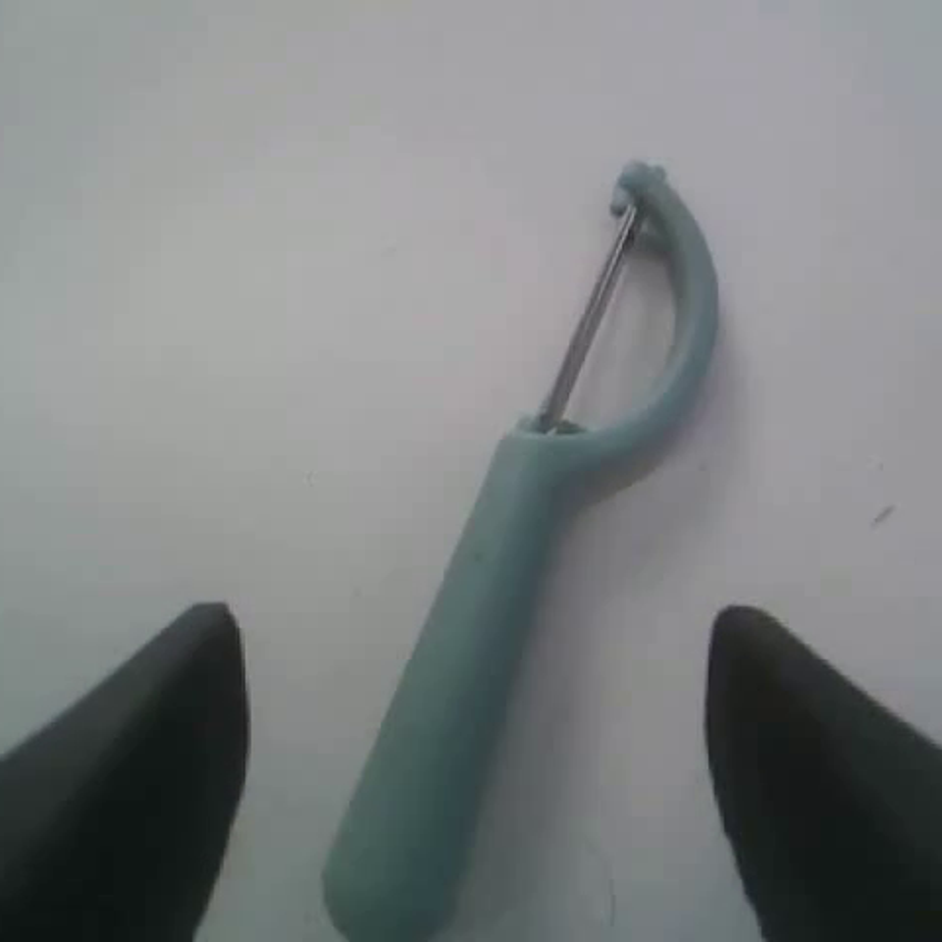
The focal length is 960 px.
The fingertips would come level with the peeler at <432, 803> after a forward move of 0.04 m.
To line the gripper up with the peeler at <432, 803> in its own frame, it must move 0.06 m down.
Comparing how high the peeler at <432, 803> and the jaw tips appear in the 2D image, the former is lower.
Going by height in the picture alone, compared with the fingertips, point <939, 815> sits lower.
